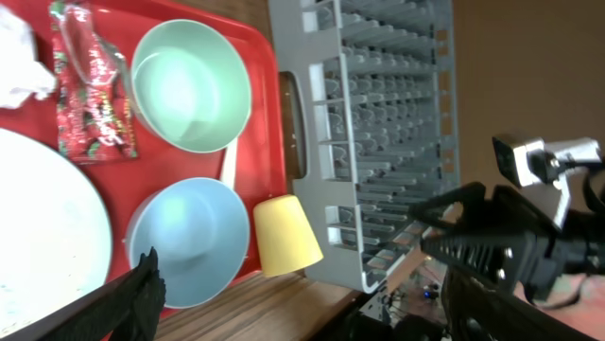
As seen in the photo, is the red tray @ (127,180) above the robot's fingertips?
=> yes
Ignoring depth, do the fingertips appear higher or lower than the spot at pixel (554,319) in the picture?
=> higher
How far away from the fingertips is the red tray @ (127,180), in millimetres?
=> 242
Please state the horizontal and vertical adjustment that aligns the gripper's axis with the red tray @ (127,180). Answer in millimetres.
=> left: 159, down: 57
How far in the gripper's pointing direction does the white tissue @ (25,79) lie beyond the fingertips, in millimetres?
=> 135
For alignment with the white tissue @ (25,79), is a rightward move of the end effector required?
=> no
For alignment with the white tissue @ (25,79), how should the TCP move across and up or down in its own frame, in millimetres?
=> left: 182, up: 39
